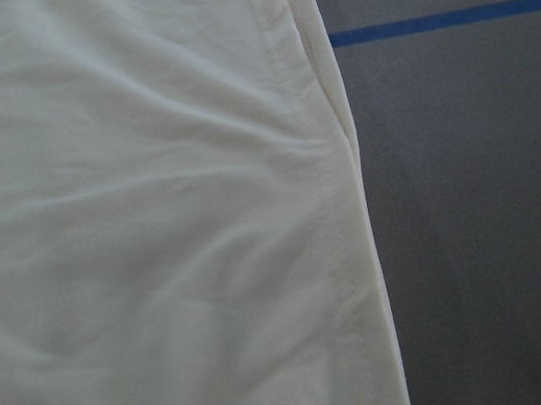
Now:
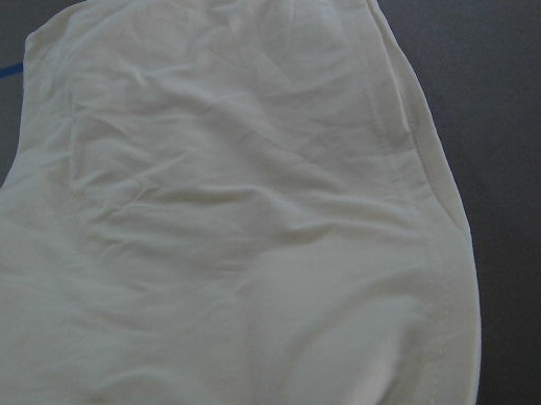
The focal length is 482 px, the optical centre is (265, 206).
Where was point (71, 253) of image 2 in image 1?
out of view
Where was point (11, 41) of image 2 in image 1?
out of view
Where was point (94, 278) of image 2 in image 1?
out of view
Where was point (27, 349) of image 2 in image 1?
out of view
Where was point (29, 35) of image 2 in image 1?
out of view
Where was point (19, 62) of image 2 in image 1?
out of view
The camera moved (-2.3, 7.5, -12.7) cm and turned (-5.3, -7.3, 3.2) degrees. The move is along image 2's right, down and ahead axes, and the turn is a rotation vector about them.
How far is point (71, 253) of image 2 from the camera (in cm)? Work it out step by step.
Match in image 1: out of view, so can't triangulate
Depth ≈ 34.1 cm
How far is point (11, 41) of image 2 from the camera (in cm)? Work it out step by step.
Match in image 1: out of view, so can't triangulate
Depth ≈ 44.0 cm
